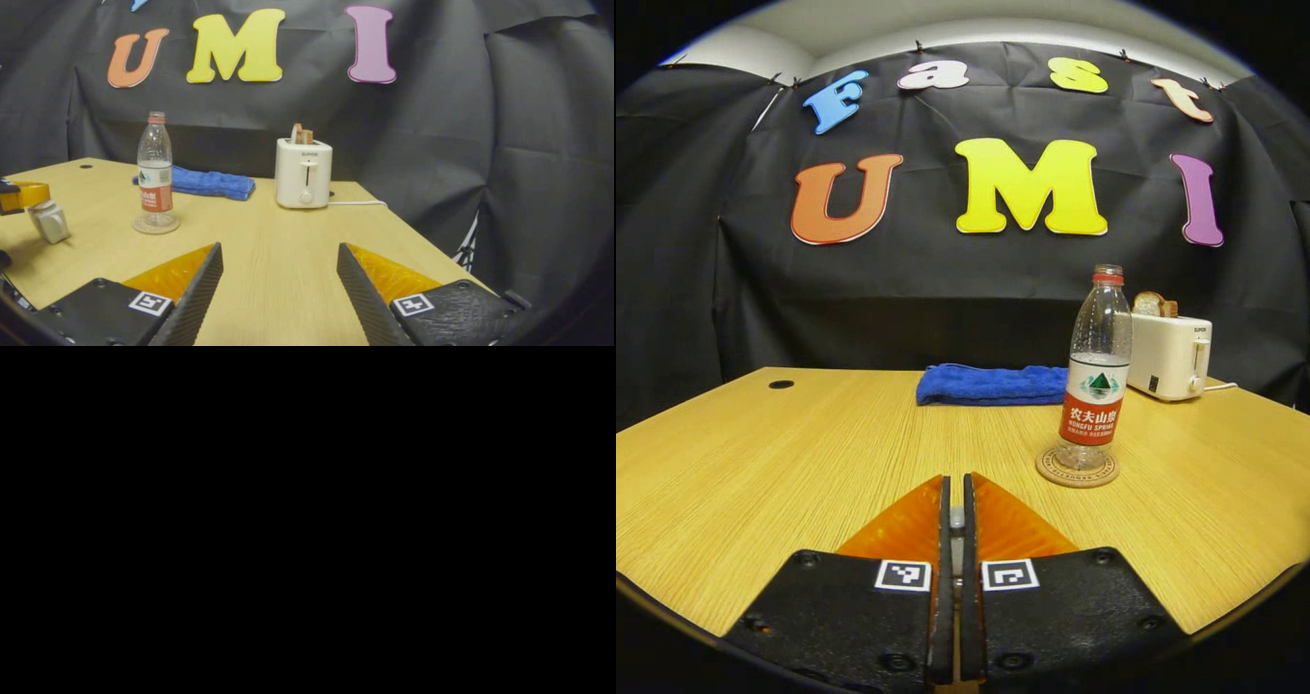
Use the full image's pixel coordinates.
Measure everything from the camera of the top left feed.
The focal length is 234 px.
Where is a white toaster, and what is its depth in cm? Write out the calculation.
Location: (303, 173)
Opposite edges: (274, 171), (330, 176)
Span in pixels = sqrt((330 - 274)^2 + (176 - 171)^2) = 56 px
True span ≈ 13.0 cm
Depth = focal length * true span / span in pixels = 234 * 13.0 / 56 = 54.3 cm
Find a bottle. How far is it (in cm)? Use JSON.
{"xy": [155, 168], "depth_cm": 36.1}
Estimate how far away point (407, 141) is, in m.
0.655
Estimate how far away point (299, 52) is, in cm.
70.2
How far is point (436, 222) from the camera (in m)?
0.632
